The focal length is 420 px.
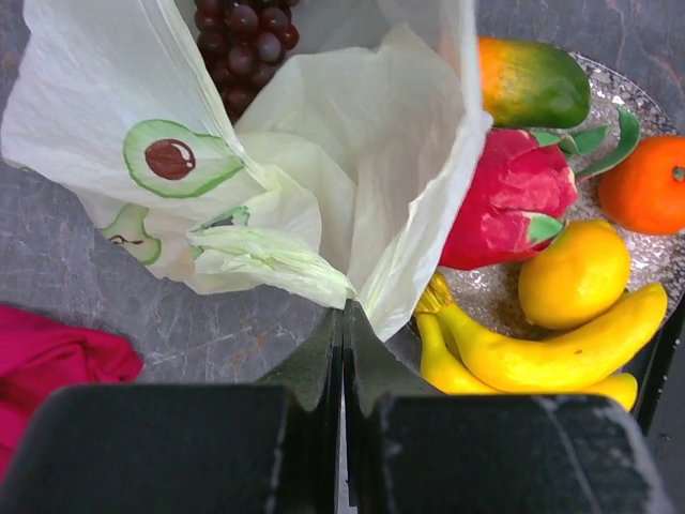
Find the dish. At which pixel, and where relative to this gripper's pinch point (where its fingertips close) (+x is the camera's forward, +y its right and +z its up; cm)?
(487,299), offset (18.9, 11.4, -1.4)

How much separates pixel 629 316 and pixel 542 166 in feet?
0.39

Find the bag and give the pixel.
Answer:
(353, 139)

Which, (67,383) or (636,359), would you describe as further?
(636,359)

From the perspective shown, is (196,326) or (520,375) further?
(196,326)

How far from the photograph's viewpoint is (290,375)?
84 mm

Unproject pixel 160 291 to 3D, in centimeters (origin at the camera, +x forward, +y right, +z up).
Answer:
(33.7, -15.2, -2.7)

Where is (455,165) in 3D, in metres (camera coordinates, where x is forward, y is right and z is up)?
(0.167, 0.042, 0.037)

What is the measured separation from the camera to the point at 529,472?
3.0 centimetres

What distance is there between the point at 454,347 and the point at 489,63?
19.5 cm

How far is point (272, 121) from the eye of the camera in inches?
9.39

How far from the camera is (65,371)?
30.8cm

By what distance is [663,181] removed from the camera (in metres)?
0.29

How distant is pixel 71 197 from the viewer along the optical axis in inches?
13.27

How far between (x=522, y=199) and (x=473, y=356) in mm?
103

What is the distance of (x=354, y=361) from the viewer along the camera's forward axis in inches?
3.67

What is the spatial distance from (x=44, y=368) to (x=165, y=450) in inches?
14.00

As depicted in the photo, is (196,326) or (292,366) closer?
(292,366)

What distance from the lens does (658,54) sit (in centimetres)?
36.3
